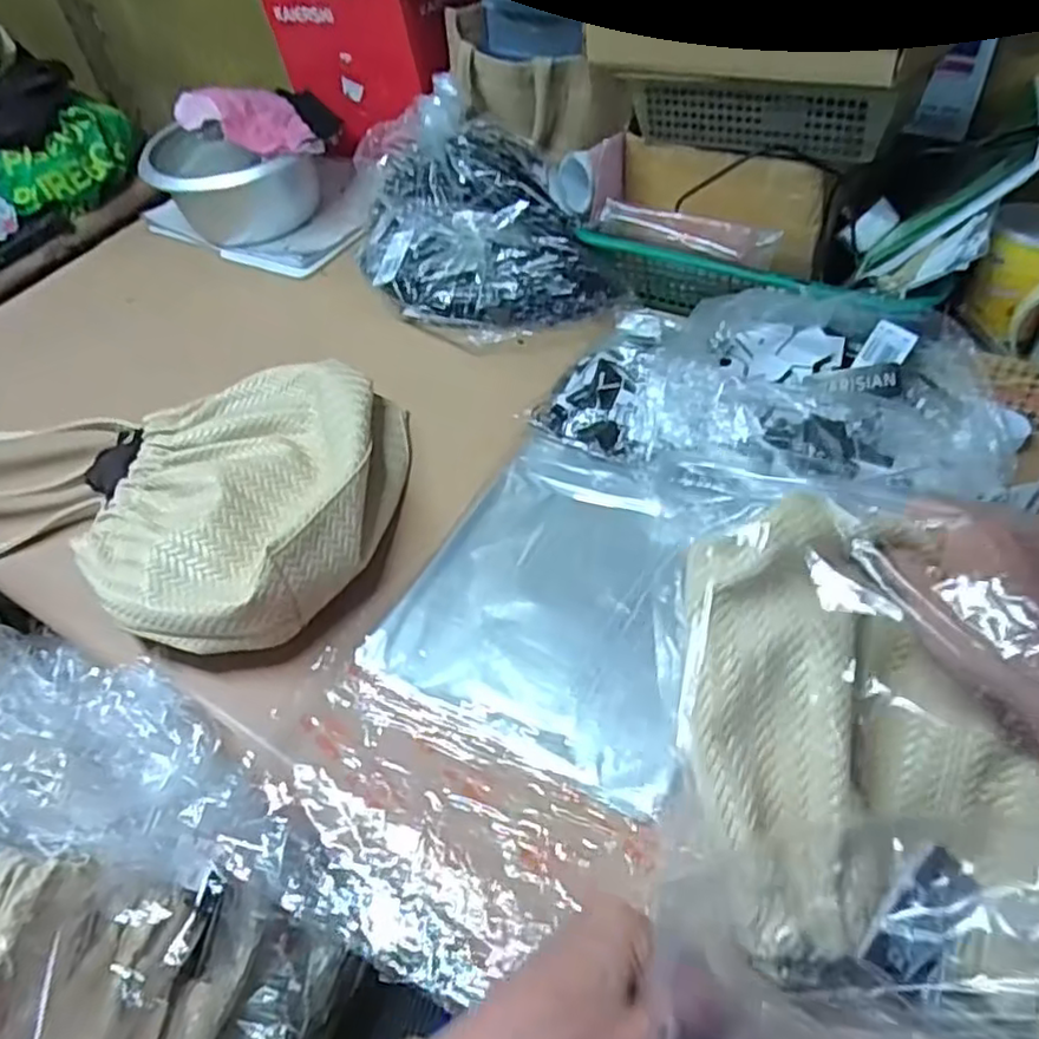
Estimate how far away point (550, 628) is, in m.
0.538
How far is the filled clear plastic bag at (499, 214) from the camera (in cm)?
76.9
